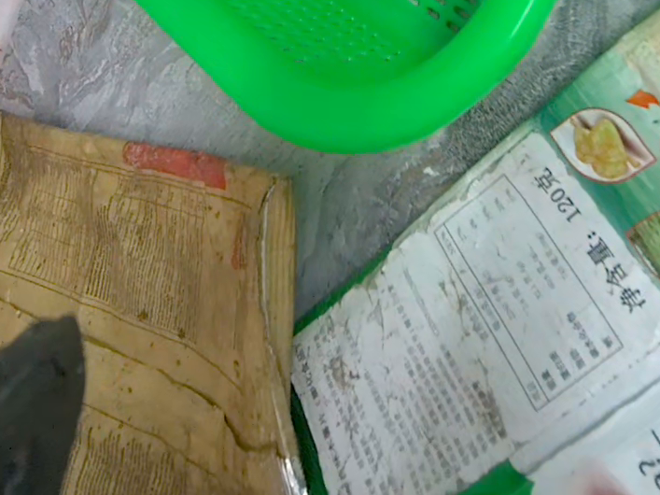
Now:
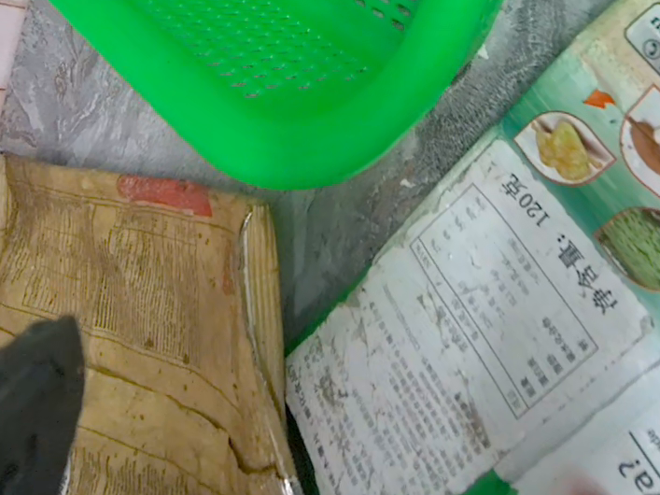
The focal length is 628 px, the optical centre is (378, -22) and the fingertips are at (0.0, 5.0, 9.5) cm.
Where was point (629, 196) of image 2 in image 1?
out of view
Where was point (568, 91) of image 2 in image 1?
[612, 90]
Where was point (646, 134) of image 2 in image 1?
out of view
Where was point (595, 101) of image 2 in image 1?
[638, 100]
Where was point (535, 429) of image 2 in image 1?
[554, 422]
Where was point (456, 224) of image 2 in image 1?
[484, 214]
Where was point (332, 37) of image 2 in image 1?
[366, 20]
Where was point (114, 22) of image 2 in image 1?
out of view
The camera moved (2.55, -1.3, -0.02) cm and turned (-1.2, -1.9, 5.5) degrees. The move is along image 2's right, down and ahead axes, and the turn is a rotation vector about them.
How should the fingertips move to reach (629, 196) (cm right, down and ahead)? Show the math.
Same point in image 1: out of view, so can't triangulate
Depth ~ 20.4 cm
Right of the camera ~ 8.2 cm
Down from the camera ~ 6.6 cm
From the fingertips = (right, down, depth) - fingertips = (8.2, 6.6, 20.4) - (0.0, 5.0, 9.5) = (8.2, 1.6, 10.9) cm
Between the fingers? no
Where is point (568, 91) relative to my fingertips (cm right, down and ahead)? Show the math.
Same point in image 1: (612, 90)
Lens distortion: small
Without the rotation = (612, 90) rotated by (1.2, 1.9, -5.5) degrees = (644, 54)
Disparity in x = 644 - 568 = 76 px
Pixels from centre = 644 - 378 = 266 px
Depth = (focal length * move right - pixels from centre * move ahead) / disparity = (628 * 2.55 - 266 * (-0.02)) / 76 = (1601.4 - (-5.32)) / 76 = 1606.72 / 76 = 21.1 cm
Right of the camera ~ 6.4 cm
Down from the camera ~ 3.6 cm
From the fingertips = (right, down, depth) - fingertips = (6.4, 3.6, 21.1) - (0.0, 5.0, 9.5) = (6.4, -1.4, 11.6) cm
Between the fingers? no
